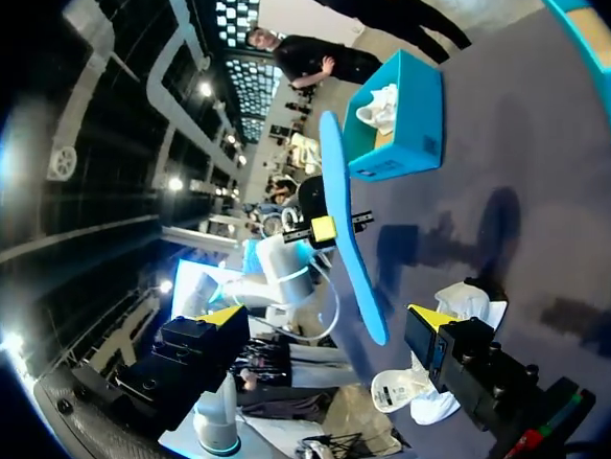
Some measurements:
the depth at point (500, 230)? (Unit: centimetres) Approx. 25.3 cm.
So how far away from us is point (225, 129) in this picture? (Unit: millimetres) Approx. 6747 mm.
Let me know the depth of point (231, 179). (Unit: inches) Approx. 274.3 in.
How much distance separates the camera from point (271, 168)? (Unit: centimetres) Approx. 668.7 cm.
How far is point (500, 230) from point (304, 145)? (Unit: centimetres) Approx. 278.0 cm.
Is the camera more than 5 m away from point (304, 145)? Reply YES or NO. NO.
